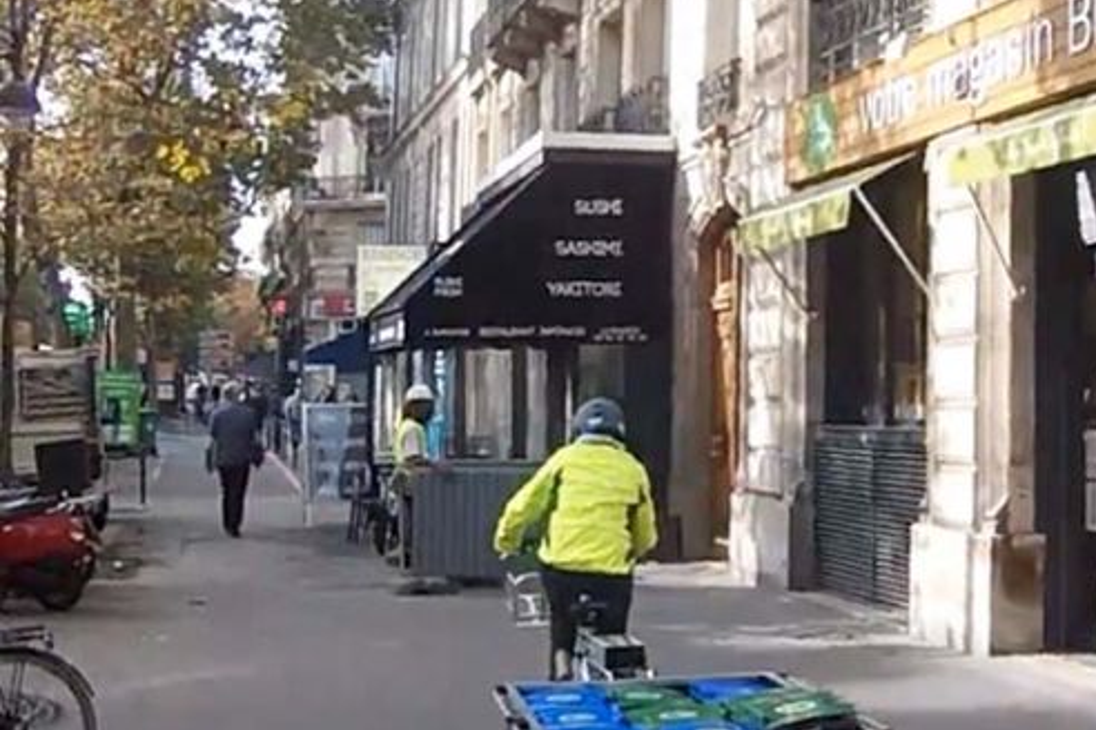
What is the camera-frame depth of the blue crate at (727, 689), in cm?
740.2
